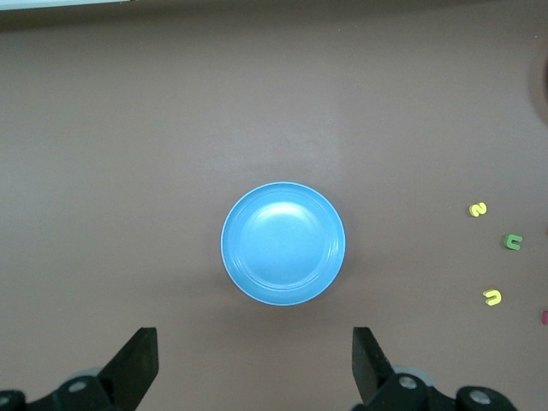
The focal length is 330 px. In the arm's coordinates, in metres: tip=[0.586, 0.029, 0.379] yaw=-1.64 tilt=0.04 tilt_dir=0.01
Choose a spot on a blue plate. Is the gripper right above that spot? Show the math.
Blue plate: pixel (282, 237)
Where the gripper would land: (271, 236)
Offset right in the image: about 0.018 m
Offset up in the image: about -0.002 m
Image right, in the arm's axes = (cos(yaw), sin(yaw)) = (cos(-1.64), sin(-1.64)) = (-0.069, -0.998)
Image up, in the arm's axes = (-sin(yaw), cos(yaw)) = (0.998, -0.069)
Move = offset right * image right + offset up * image up = 0.018 * (-0.069, -0.998) + (-0.002) * (0.998, -0.069) = (-0.003, -0.018) m
Goal = tip + move = (0.586, 0.029) + (-0.003, -0.018) = (0.583, 0.011) m
Distance to move = sqrt((-0.003)^2 + (-0.018)^2) = 0.018 m
Lined up (within 0.02 m)? 0.018 < 0.02, so yes
